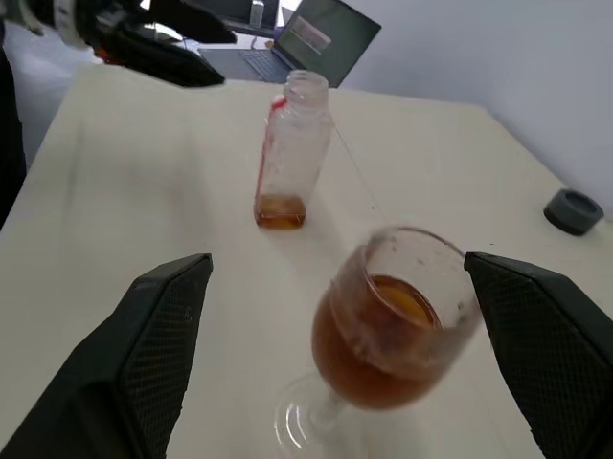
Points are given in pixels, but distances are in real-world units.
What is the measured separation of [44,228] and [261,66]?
797 mm

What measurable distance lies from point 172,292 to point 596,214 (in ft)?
2.019

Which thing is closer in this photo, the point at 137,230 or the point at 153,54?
the point at 153,54

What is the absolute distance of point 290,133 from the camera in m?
0.324

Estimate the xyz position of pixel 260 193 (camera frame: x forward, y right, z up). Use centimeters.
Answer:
(38.0, -4.2, 3.5)

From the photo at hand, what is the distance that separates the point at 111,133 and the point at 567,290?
1.621ft

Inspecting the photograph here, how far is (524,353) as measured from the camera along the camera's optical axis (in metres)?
0.078

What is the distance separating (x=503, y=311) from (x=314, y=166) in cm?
28.5

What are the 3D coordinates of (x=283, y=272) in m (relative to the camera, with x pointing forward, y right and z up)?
(0.365, -0.018, -0.042)

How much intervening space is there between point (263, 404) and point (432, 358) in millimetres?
158

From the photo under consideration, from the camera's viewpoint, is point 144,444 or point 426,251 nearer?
point 144,444

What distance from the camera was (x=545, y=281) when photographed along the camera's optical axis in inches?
2.95

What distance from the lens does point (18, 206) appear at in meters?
0.350

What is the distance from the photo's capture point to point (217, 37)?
0.325 meters

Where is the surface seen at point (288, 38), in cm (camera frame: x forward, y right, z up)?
(104.3, -3.7, 52.6)

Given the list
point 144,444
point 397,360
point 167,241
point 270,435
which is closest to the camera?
point 144,444

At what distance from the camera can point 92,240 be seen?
1.119ft

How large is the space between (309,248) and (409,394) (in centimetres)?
23.5

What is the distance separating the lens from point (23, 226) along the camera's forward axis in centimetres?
33.6

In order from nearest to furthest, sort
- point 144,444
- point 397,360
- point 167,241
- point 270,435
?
point 144,444 → point 397,360 → point 270,435 → point 167,241

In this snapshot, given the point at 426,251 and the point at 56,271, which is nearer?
the point at 426,251

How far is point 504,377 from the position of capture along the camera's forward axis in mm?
86

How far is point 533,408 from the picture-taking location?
0.075m
